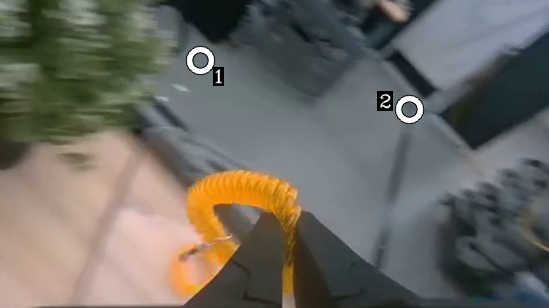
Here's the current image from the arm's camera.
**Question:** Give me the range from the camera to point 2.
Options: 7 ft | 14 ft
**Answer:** 14 ft

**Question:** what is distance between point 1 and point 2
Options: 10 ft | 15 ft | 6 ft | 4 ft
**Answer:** 10 ft

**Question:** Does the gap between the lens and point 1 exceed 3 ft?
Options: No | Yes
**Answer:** Yes

